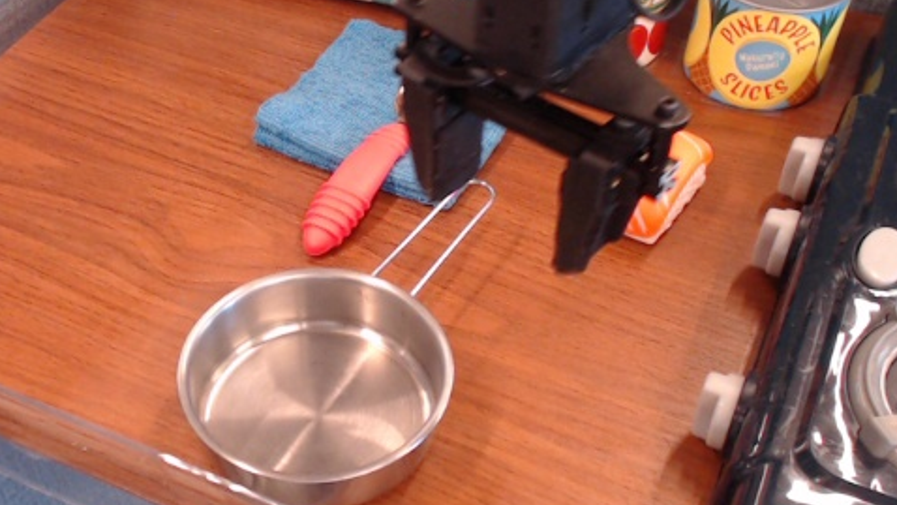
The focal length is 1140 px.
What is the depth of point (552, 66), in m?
0.320
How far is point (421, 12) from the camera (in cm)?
35.3
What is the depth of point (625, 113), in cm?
31.5
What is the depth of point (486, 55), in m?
0.334
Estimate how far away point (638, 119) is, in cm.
31.3
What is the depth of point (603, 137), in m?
0.328
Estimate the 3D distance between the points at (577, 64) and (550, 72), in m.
0.012
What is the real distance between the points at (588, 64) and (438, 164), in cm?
6.6
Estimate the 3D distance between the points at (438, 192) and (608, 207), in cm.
7.1
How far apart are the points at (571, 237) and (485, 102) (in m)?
0.050
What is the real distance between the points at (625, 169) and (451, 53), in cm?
6.9
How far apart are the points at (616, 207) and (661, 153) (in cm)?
2.2
